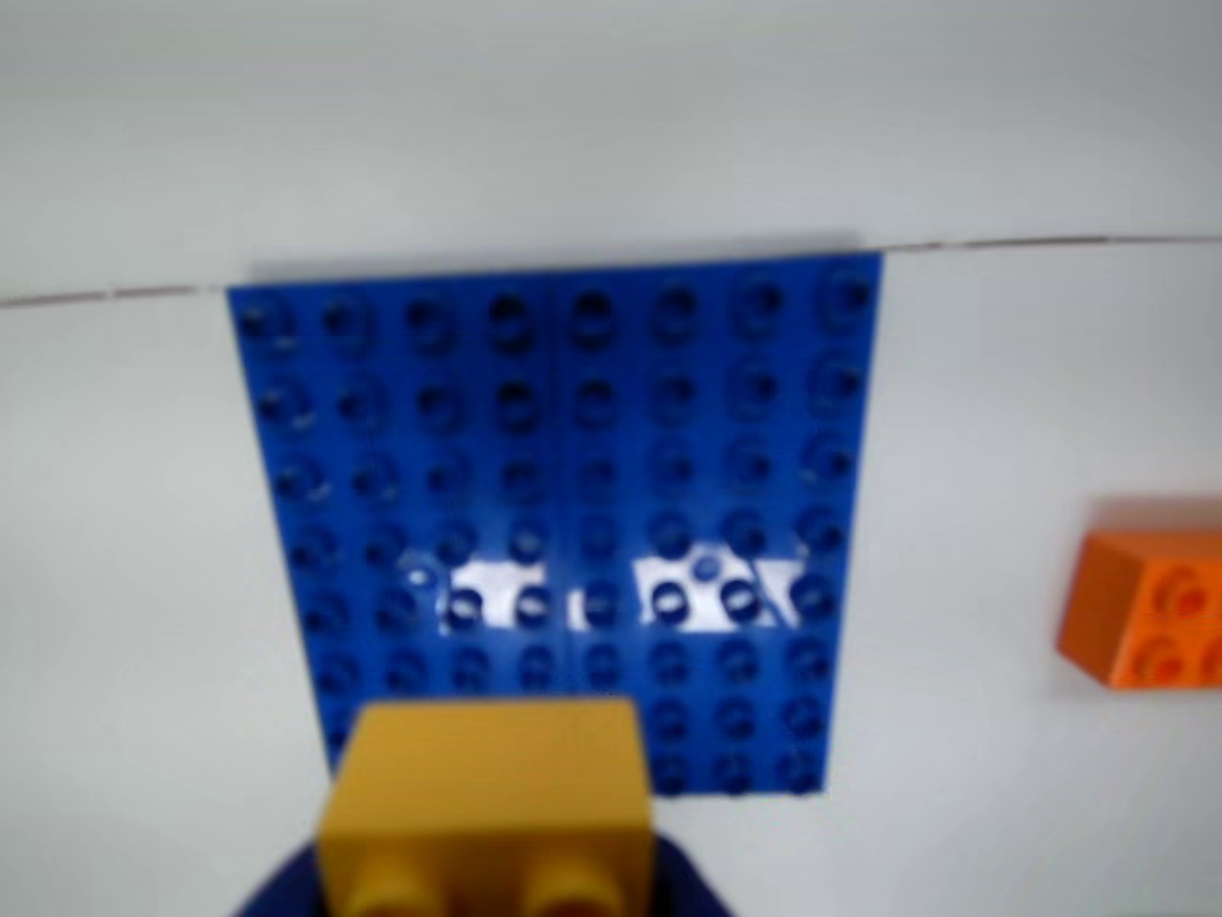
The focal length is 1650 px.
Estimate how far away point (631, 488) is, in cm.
28.9
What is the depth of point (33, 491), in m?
0.287
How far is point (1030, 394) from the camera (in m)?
0.294
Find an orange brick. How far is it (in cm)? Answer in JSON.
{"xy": [1150, 608], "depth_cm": 29.3}
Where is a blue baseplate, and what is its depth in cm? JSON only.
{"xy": [575, 480], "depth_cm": 28.8}
